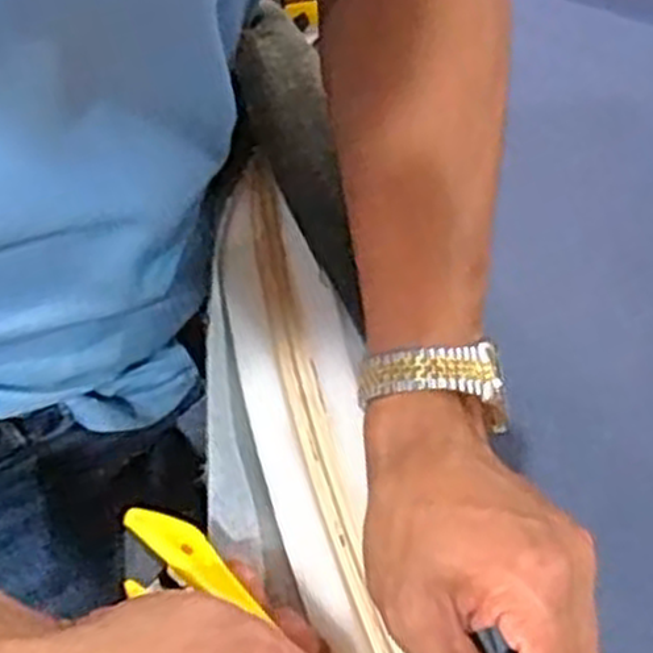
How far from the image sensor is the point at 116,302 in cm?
41.4

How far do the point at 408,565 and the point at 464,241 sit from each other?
0.126 metres

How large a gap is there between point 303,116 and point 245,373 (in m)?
0.126

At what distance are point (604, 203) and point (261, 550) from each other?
0.406m

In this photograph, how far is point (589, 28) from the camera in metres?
0.734

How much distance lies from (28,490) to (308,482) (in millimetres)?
138

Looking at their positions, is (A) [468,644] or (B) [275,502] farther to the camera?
(B) [275,502]

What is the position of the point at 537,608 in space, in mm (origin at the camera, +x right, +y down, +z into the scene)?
(70, 93, 317)

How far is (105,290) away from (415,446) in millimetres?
144

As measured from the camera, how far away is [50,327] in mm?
413

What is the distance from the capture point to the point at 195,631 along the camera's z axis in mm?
312

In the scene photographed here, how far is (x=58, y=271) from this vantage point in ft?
1.274

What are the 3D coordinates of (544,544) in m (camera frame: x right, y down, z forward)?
(0.075, 0.074, 0.324)

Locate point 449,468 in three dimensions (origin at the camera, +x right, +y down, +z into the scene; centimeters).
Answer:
(4.6, 5.1, 34.9)

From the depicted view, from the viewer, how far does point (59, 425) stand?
479 millimetres

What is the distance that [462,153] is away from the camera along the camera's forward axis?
0.380 meters

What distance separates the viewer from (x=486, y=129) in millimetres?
385

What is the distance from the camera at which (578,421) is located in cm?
61.2

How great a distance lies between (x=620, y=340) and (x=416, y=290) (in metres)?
0.307
